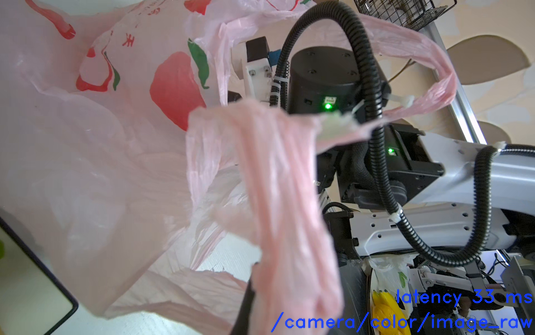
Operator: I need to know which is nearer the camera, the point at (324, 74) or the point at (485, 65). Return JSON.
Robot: {"value": "point at (324, 74)"}
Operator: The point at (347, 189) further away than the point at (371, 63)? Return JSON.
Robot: {"value": true}
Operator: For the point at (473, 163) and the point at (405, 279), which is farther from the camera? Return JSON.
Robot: {"value": "point at (405, 279)"}
